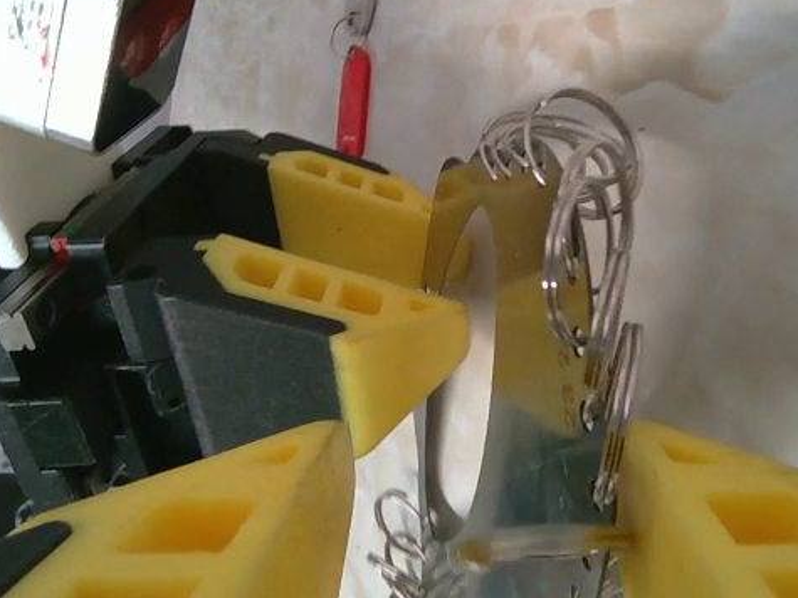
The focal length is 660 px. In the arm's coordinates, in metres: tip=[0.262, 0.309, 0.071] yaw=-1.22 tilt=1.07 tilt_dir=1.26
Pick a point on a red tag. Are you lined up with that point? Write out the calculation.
Red tag: pixel (355, 99)
Where the gripper would land, going straight down: (527, 445)
Error right in the picture ≈ -0.158 m
Error up in the picture ≈ 0.097 m
Picture right, in the arm's axes = (cos(yaw), sin(yaw)) = (cos(-1.22), sin(-1.22)) = (0.344, -0.939)
Picture up, in the arm's axes = (-sin(yaw), cos(yaw)) = (0.939, 0.344)
Move = error right · picture right + error up · picture up = -0.158 · (0.344, -0.939) + 0.097 · (0.939, 0.344) = (0.037, 0.182) m
Goal = tip + move = (0.262, 0.309) + (0.037, 0.182) = (0.299, 0.491) m
Length of the move = √(0.037² + 0.182²) = 0.186 m
Lined up (within 0.02 m)? 0.186 ≥ 0.02, so no
